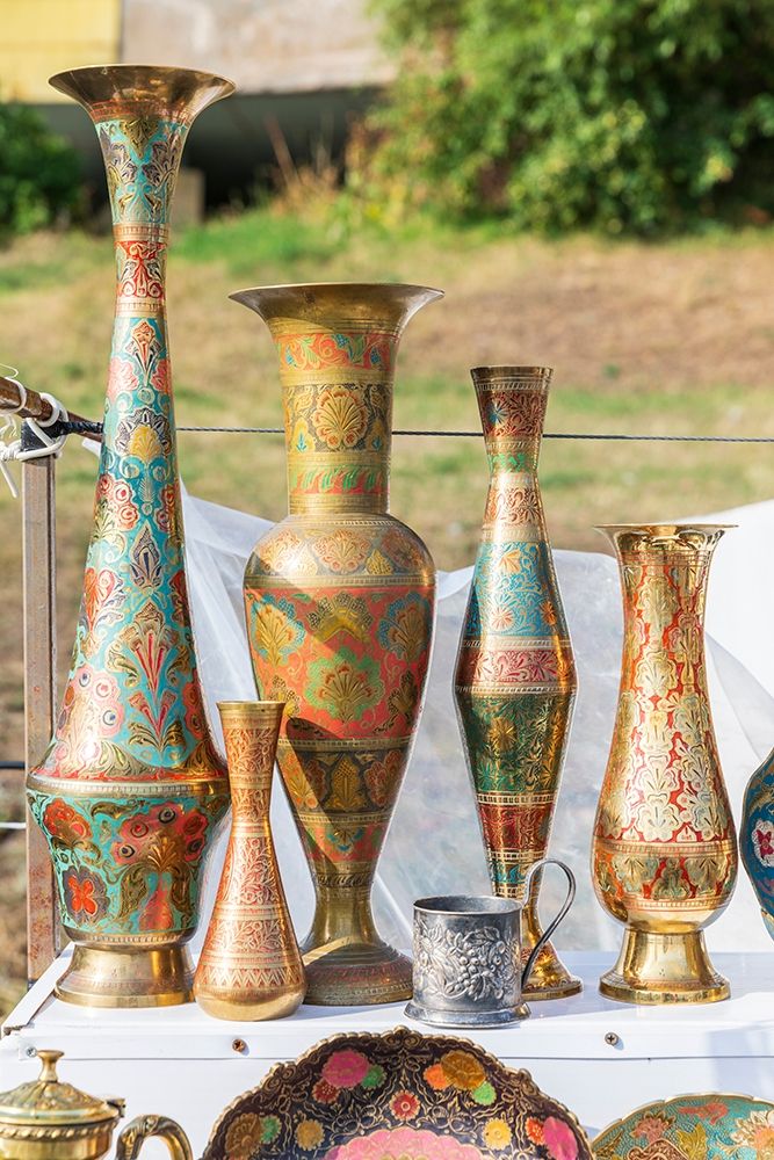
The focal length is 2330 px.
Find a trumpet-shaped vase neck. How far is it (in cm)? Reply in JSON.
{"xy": [338, 388], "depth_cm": 159.1}
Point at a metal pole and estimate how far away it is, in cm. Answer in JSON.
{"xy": [41, 697], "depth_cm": 176.0}
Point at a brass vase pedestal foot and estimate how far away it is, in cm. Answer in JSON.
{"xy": [128, 977], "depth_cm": 155.2}
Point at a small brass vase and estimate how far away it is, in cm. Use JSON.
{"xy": [663, 778], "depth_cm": 155.9}
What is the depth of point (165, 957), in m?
1.565
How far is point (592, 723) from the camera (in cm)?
202.3
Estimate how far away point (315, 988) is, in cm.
156.7
